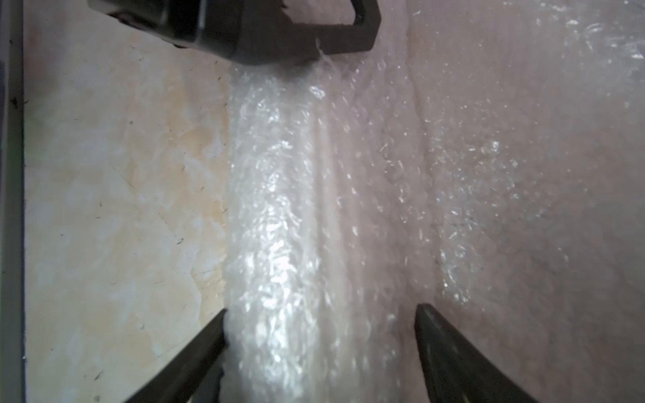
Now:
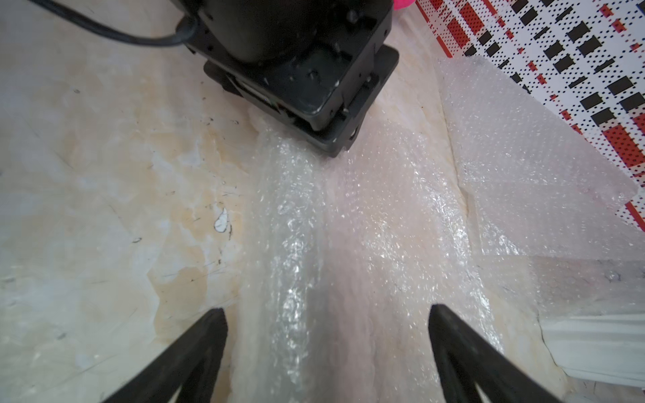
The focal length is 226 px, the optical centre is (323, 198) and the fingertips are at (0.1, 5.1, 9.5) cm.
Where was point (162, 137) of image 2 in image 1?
[189, 136]
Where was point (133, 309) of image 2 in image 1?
[184, 305]
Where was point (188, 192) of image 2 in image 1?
[214, 184]
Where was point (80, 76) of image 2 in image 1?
[131, 108]
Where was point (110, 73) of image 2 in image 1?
[149, 94]
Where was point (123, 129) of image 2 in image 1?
[161, 141]
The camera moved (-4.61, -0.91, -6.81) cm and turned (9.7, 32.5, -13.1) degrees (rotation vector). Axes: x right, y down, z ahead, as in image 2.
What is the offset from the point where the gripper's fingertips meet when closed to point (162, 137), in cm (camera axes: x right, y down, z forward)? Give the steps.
In image 1: (189, 136)
Lens distortion: small
Without the rotation = (189, 136) rotated by (-9.7, -32.5, 13.1) degrees = (-57, 74)
Shift in x = -57 - 162 = -219 px
Pixels from centre = -57 - 323 = -380 px
Depth = (focal length * move right - pixels from centre * move ahead) / shift = (226 * (-4.61) - (-380) * (-6.81)) / (-219) = (-1041.86 - 2587.8) / (-219) = -3629.66 / (-219) = 16.6 cm
Right of the camera ~ -12.0 cm
Down from the camera ~ -4.2 cm
Offset = (right, down, depth) - fingertips = (-12.0, -4.2, 16.6) - (0.1, 5.1, 9.5) = (-12.1, -9.3, 7.1) cm
Between the fingers? no
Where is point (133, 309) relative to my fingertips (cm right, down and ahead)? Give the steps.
In image 1: (184, 305)
Lens distortion: small
Without the rotation = (184, 305) rotated by (-9.7, -32.5, 13.1) degrees = (-298, 412)
Shift in x = -298 - 133 = -431 px
Pixels from centre = -298 - 323 = -621 px
Depth = (focal length * move right - pixels from centre * move ahead) / shift = (226 * (-4.61) - (-621) * (-6.81)) / (-431) = (-1041.86 - 4229.01) / (-431) = -5270.87 / (-431) = 12.2 cm
Right of the camera ~ -10.3 cm
Down from the camera ~ 5.6 cm
Offset = (right, down, depth) - fingertips = (-10.3, 5.6, 12.2) - (0.1, 5.1, 9.5) = (-10.4, 0.5, 2.7) cm
Between the fingers? no
